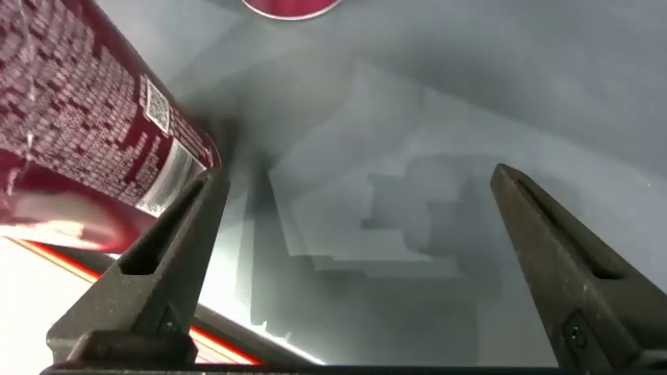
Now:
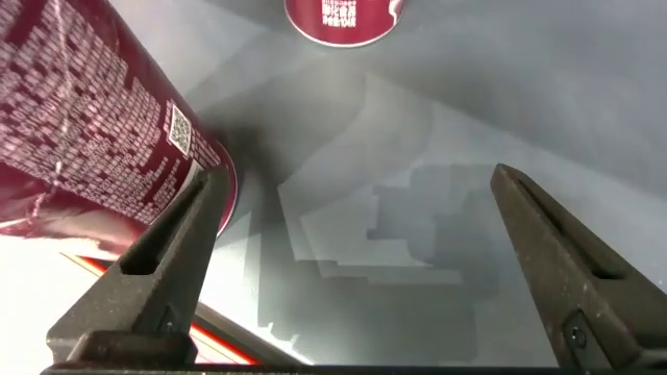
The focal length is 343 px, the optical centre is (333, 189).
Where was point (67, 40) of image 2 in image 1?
[26, 2]
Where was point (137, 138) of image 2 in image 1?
[112, 111]
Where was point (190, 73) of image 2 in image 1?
[170, 58]
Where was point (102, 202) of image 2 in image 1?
[82, 180]
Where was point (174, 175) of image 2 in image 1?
[155, 153]
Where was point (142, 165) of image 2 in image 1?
[120, 140]
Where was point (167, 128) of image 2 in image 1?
[143, 103]
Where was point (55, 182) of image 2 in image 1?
[28, 157]
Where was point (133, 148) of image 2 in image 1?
[110, 122]
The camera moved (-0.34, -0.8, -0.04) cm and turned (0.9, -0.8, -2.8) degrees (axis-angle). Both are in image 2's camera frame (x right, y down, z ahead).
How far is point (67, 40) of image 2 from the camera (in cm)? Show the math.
Match in image 1: (26, 2)
Lens distortion: small
Corrected for the turn = (26, 2) rotated by (-0.9, 0.8, 2.8) degrees = (46, -3)
Disparity in y = -3 − 40 = -43 px
Pixels from centre = -3 − 189 = -192 px
Depth = (focal length × move down − pixels from centre × move ahead) / disparity = (343 × (-0.8) − (-192) × (-0.04)) / (-43) = (-274.4 − 7.68) / (-43) = -282.08 / (-43) = 6.6 cm
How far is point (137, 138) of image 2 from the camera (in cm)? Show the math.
Match in image 1: (112, 111)
Lens distortion: small
Corrected for the turn = (112, 111) rotated by (-0.9, 0.8, 2.8) degrees = (123, 107)
Disparity in y = 107 − 138 = -31 px
Pixels from centre = 107 − 189 = -82 px
Depth = (focal length × move down − pixels from centre × move ahead) / disparity = (343 × (-0.8) − (-82) × (-0.04)) / (-31) = (-274.4 − 3.28) / (-31) = -277.68 / (-31) = 9.0 cm
